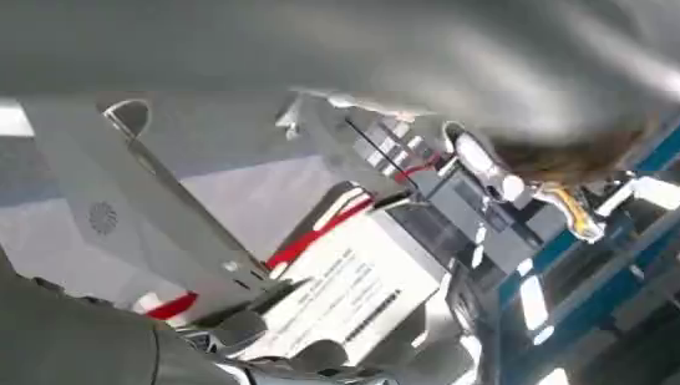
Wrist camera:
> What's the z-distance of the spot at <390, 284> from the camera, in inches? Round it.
It's roughly 243 inches from the lens.
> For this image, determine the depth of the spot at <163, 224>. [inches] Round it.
Looks like 57 inches.
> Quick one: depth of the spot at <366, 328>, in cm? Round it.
Estimated at 624 centimeters.
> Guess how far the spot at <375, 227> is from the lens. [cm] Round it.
I'd estimate 609 centimeters.
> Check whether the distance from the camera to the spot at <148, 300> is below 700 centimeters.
Yep.
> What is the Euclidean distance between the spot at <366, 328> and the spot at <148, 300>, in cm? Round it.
274 centimeters
